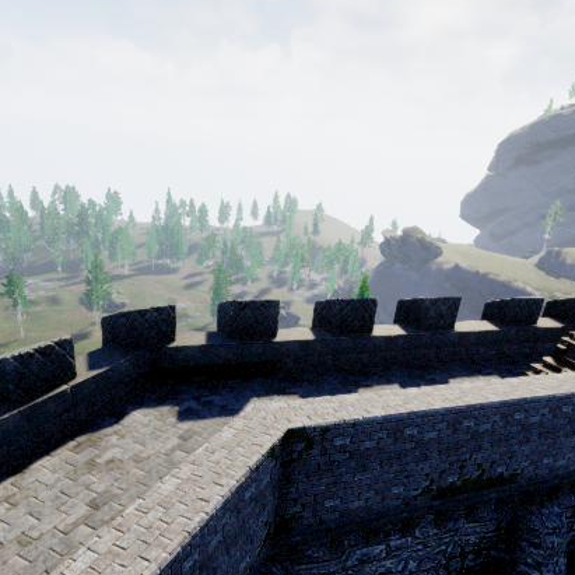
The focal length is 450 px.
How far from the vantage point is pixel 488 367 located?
1404cm

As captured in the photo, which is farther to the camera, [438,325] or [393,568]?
[438,325]

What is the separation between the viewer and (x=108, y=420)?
9282mm

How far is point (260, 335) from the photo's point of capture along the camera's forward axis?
1190 centimetres

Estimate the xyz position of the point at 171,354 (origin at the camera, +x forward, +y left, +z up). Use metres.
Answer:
(10.85, 2.85, -1.71)

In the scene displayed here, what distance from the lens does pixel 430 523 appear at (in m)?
10.7

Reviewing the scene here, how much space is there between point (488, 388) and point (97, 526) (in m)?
8.56

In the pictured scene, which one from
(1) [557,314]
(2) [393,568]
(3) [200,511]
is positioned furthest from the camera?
(1) [557,314]

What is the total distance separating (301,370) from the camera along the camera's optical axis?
40.3 ft

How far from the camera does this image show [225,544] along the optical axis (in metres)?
6.21

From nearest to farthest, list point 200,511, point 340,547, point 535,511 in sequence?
1. point 200,511
2. point 340,547
3. point 535,511

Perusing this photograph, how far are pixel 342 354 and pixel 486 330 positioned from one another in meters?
5.15

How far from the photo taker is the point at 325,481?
8417 millimetres

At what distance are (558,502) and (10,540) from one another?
1402 cm

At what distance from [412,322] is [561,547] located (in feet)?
24.8

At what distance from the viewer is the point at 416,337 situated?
43.9 feet

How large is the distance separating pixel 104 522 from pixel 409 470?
6.08m

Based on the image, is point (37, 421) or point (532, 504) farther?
point (532, 504)

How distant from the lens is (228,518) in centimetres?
613

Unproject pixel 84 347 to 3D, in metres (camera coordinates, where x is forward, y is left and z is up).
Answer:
(78.23, 35.71, -11.11)

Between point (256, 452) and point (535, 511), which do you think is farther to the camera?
point (535, 511)

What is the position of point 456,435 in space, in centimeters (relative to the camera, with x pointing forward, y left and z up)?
(936, -369, -327)

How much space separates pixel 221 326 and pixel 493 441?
738cm
